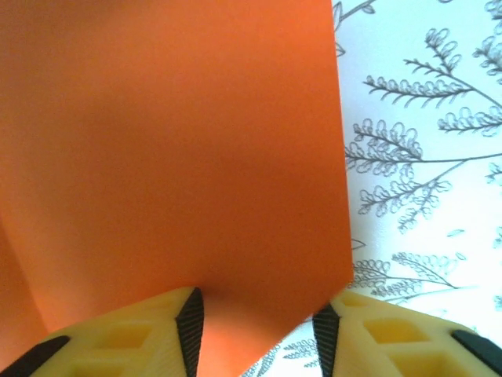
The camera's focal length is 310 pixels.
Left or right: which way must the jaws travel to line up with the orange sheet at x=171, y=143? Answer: left
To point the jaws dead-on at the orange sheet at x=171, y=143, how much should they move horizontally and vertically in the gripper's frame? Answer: 2.4 cm left; 4.7 cm up
